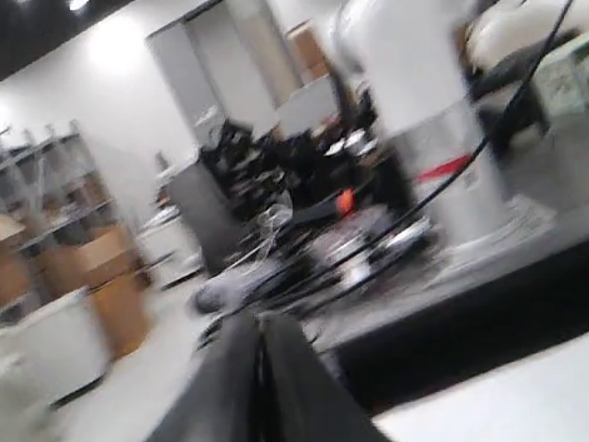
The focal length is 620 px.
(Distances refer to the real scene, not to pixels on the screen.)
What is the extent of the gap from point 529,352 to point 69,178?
3993 millimetres

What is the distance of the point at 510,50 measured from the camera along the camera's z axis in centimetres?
220.0

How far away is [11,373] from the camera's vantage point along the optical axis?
2.684m

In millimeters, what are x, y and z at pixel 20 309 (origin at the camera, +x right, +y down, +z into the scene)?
(-1577, 512, 3503)

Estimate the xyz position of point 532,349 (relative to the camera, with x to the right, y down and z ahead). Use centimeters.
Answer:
(23.5, 12.7, 64.2)

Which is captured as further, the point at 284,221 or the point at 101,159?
the point at 101,159

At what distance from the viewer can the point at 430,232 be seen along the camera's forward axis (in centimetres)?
72.4

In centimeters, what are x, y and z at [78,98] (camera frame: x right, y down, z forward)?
(-154.6, -87.7, 430.3)

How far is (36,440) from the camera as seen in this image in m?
2.648

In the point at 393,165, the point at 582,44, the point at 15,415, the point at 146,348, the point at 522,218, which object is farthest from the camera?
the point at 146,348

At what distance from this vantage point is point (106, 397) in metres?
2.879

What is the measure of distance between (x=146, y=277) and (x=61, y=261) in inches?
20.56

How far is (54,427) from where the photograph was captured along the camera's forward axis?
2760mm

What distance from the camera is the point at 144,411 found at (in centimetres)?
250.7

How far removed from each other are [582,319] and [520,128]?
45.5cm

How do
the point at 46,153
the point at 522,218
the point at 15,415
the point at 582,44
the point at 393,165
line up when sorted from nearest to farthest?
the point at 522,218
the point at 393,165
the point at 582,44
the point at 15,415
the point at 46,153

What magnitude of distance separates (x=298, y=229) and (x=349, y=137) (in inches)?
20.56

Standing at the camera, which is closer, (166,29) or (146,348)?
(146,348)

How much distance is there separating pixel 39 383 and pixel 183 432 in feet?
10.761

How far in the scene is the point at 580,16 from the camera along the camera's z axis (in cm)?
189.5

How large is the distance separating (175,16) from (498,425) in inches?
162.85

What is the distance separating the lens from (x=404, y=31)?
645 mm

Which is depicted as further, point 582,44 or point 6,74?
point 6,74
